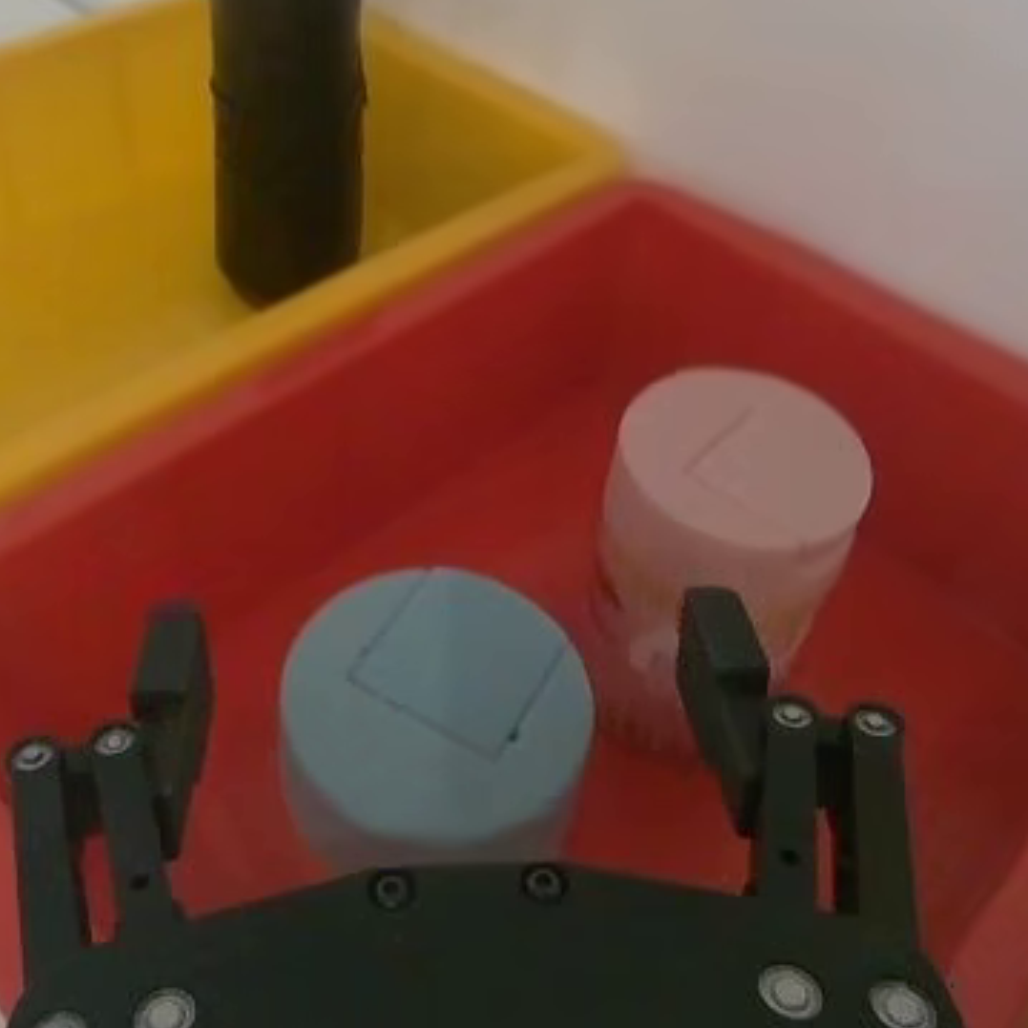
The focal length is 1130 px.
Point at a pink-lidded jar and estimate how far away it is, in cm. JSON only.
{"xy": [740, 476], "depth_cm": 21.5}
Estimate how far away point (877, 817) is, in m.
0.14
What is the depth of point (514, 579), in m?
0.29
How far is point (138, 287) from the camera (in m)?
0.38
